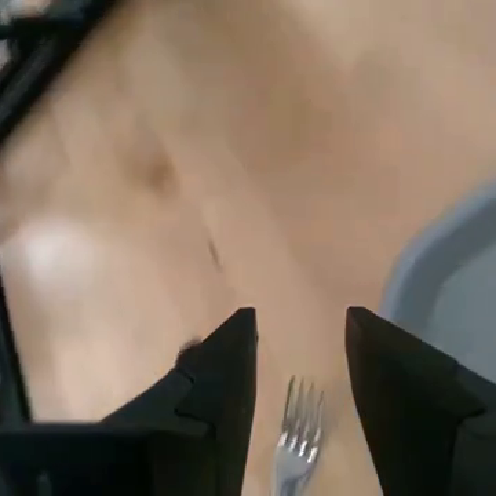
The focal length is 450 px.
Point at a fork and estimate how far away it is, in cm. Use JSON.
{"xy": [296, 455], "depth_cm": 24.5}
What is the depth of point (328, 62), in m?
0.296
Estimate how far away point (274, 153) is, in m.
0.302
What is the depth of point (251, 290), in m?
0.286
